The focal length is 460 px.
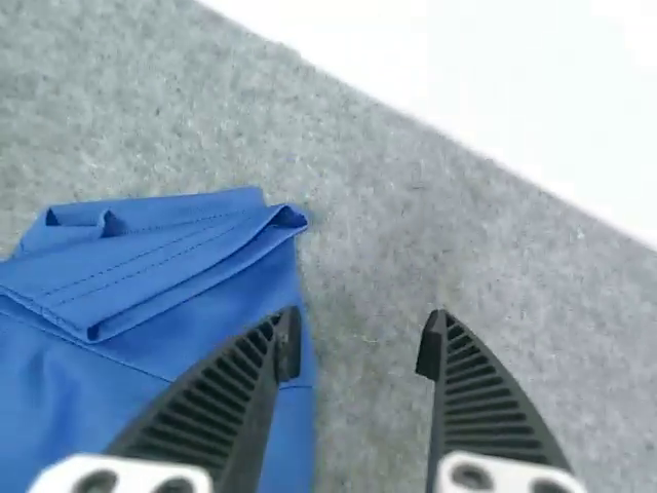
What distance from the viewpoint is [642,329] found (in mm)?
282

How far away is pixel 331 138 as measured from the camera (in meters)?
0.247

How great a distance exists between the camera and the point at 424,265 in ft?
0.804

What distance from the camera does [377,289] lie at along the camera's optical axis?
234 mm

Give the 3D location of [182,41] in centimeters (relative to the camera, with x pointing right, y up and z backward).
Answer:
(-7.1, 10.0, -23.3)

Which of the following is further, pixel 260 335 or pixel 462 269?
pixel 462 269

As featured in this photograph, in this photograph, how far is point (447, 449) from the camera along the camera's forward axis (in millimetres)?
82

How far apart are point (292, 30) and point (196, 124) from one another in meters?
0.079

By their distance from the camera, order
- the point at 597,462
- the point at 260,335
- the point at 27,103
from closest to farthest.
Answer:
the point at 260,335, the point at 27,103, the point at 597,462

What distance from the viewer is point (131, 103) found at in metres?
0.217

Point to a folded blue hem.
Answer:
(154,268)

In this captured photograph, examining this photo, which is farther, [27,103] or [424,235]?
[424,235]

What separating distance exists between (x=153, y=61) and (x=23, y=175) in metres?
0.080

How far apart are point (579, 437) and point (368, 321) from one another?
134 millimetres

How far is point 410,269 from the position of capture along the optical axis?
242mm

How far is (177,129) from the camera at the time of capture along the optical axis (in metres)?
0.221

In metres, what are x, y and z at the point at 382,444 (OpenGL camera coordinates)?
(0.027, -0.094, -0.218)

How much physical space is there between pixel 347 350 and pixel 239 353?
12.0 cm
